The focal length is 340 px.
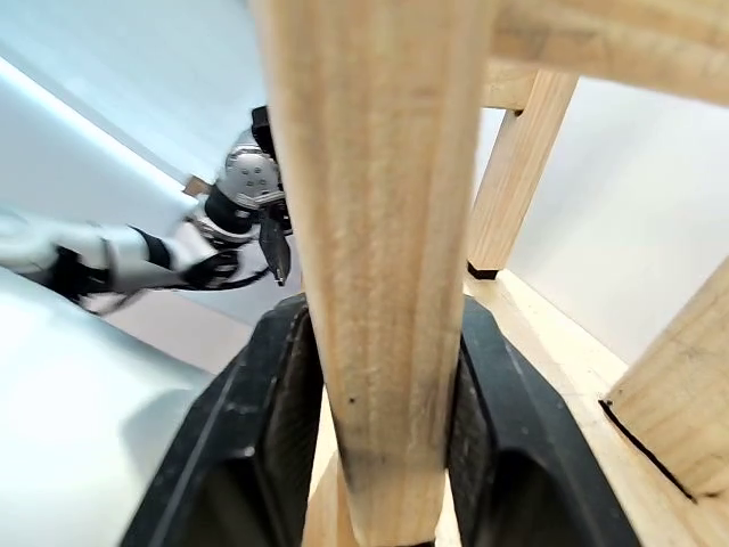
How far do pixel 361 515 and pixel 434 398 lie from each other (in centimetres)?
4.3

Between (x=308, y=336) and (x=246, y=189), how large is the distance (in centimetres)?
30.1

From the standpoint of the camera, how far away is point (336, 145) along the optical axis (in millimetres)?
49

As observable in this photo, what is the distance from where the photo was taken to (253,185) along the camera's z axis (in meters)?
0.331

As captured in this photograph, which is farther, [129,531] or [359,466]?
[359,466]

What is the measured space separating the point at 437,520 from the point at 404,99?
0.320 feet

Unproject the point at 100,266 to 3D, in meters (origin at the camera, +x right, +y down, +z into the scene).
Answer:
(-0.251, -0.017, 0.320)

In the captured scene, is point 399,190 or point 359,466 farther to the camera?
point 359,466

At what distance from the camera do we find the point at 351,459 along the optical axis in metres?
0.074

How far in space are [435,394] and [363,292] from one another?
0.026 metres

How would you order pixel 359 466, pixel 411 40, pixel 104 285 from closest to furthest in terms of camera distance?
pixel 411 40 < pixel 359 466 < pixel 104 285

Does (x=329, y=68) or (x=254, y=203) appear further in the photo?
(x=254, y=203)

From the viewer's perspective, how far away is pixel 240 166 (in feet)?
1.073

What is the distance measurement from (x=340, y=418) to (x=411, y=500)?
3.3cm

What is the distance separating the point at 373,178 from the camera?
5.1cm

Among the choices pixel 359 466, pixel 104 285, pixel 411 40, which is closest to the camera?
pixel 411 40

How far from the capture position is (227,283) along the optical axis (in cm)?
40.0

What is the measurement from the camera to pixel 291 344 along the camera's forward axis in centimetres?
6.7

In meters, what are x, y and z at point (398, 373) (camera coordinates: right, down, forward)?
(0.005, 0.016, 0.064)

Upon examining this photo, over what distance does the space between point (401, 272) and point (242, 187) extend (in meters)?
0.320

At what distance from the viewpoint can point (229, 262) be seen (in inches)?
15.32

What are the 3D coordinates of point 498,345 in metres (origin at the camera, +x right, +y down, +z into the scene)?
(0.024, 0.012, 0.065)

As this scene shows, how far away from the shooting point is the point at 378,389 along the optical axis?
0.214 feet
